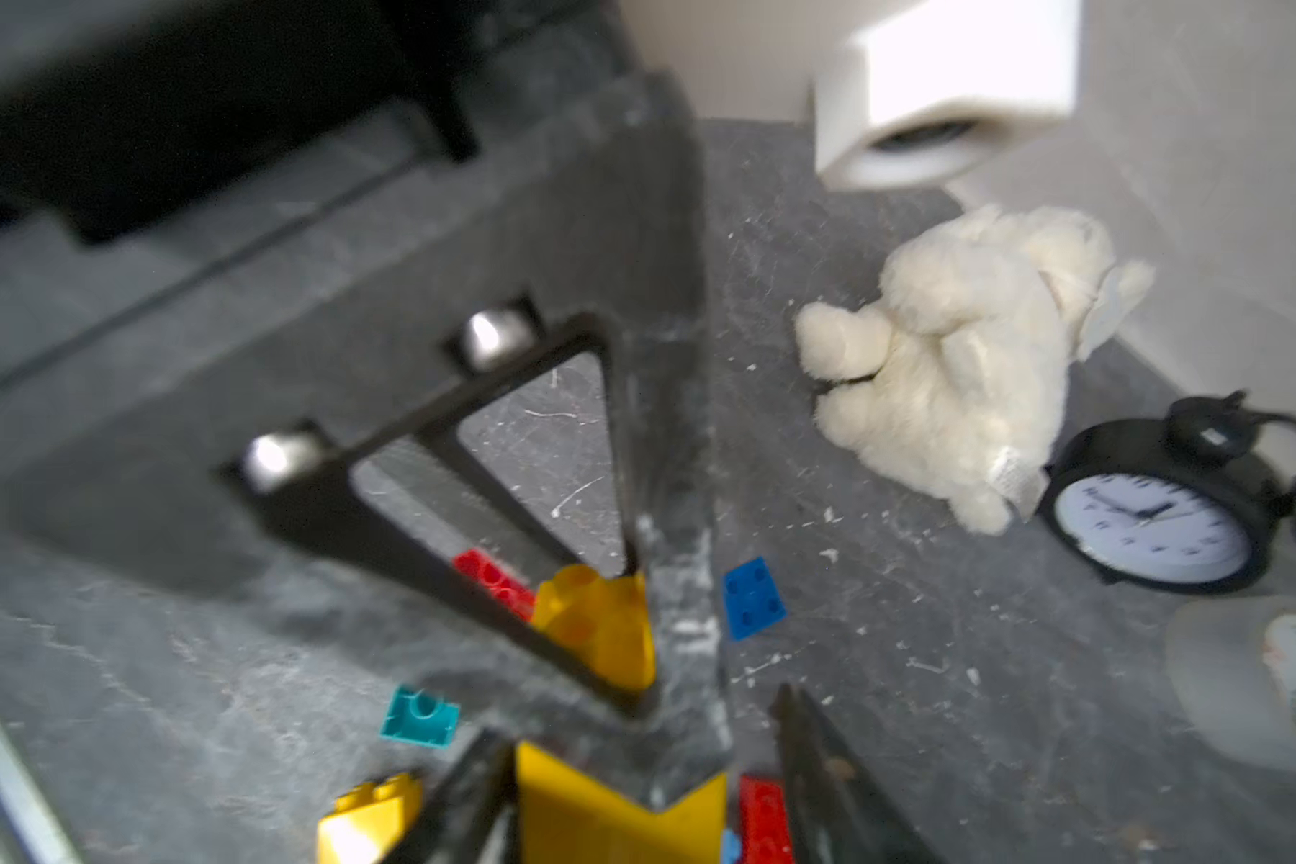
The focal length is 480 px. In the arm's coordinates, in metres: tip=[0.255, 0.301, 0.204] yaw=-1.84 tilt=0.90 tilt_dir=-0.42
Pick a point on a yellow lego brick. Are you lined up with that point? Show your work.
Yellow lego brick: pixel (578, 823)
Spot straight below the gripper: (668, 708)
Error right in the picture ≈ -0.017 m
Error up in the picture ≈ -0.013 m
Picture right, in the arm's axes = (cos(yaw), sin(yaw)) = (cos(-1.84), sin(-1.84)) = (-0.266, -0.964)
Picture up, in the arm's axes = (-sin(yaw), cos(yaw)) = (0.964, -0.266)
Move = error right × picture right + error up × picture up = -0.017 × (-0.266, -0.964) + (-0.013) × (0.964, -0.266) = (-0.008, 0.020) m
New position = tip + move = (0.255, 0.301) + (-0.008, 0.020) = (0.247, 0.321) m
Length of the move = √((-0.008)² + 0.020²) = 0.022 m
Lined up (within 0.02 m)? 0.022 ≥ 0.02, so no
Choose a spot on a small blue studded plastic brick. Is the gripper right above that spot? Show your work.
Small blue studded plastic brick: pixel (756, 610)
Spot straight below the gripper: (668, 708)
Error right in the picture ≈ 0.076 m
Error up in the picture ≈ 0.033 m
Picture right, in the arm's axes = (cos(yaw), sin(yaw)) = (cos(-1.84), sin(-1.84)) = (-0.266, -0.964)
Picture up, in the arm's axes = (-sin(yaw), cos(yaw)) = (0.964, -0.266)
Move = error right × picture right + error up × picture up = 0.076 × (-0.266, -0.964) + 0.033 × (0.964, -0.266) = (0.012, -0.082) m
New position = tip + move = (0.255, 0.301) + (0.012, -0.082) = (0.267, 0.219) m
Length of the move = √(0.012² + (-0.082)²) = 0.083 m
Lined up (within 0.02 m)? 0.083 ≥ 0.02, so no
